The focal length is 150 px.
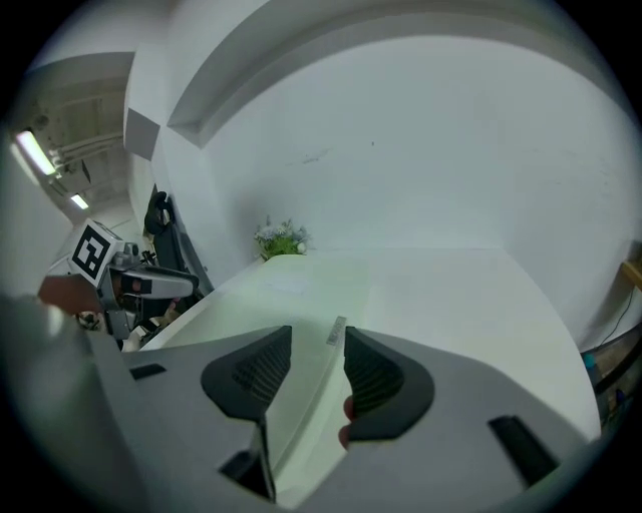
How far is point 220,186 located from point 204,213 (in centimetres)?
15.5

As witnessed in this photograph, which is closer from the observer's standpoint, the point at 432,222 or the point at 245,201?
the point at 432,222

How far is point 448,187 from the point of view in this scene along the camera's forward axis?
27.4 centimetres

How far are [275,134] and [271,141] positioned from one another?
2.6cm

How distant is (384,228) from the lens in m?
0.39

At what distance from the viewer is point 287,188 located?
456 millimetres

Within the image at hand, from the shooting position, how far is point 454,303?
20.2 centimetres

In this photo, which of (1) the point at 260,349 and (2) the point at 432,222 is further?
(2) the point at 432,222

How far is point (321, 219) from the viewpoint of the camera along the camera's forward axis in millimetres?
458

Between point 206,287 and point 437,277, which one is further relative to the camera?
point 206,287

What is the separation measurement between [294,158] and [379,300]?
433 millimetres

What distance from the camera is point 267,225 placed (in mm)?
518

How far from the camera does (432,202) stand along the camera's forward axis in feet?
1.01

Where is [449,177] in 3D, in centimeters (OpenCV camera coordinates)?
(29.1, -17.3, 26.4)

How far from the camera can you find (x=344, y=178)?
374mm

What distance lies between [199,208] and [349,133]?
712mm

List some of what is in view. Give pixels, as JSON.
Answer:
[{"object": "small tag", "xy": [334, 332]}]

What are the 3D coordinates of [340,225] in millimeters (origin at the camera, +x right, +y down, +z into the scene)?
(54, -81, 441)
